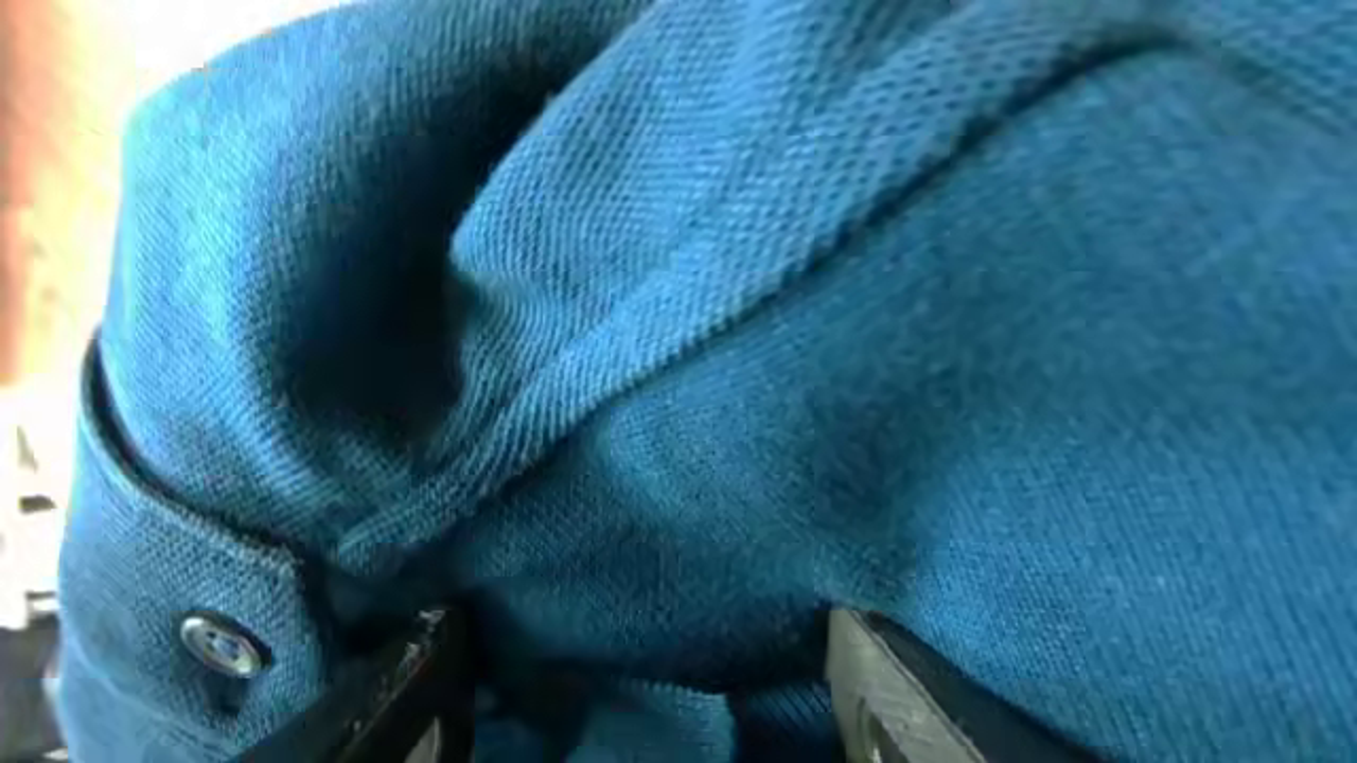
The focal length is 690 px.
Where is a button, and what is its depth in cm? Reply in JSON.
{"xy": [219, 641], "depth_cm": 8.8}
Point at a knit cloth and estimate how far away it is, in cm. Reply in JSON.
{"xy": [849, 318], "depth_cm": 6.6}
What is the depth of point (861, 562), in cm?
8.1
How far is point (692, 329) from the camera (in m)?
0.068
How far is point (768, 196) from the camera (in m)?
0.063
